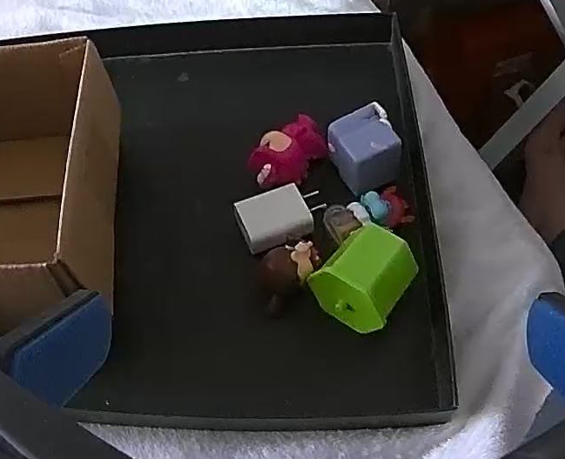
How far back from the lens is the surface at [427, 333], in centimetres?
~37.8 centimetres.

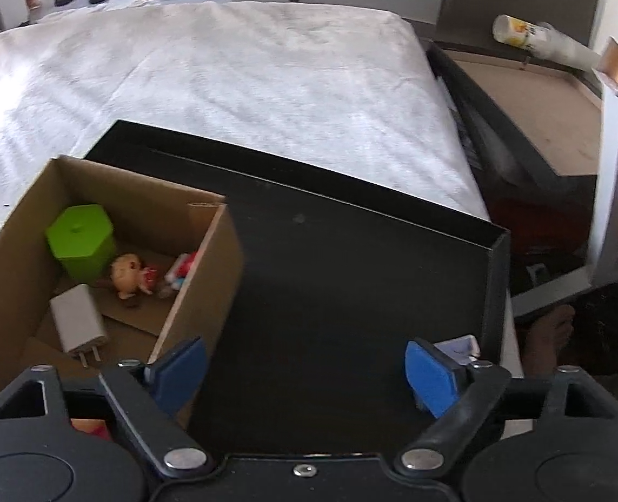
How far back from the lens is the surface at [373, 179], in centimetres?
~38.3 centimetres.

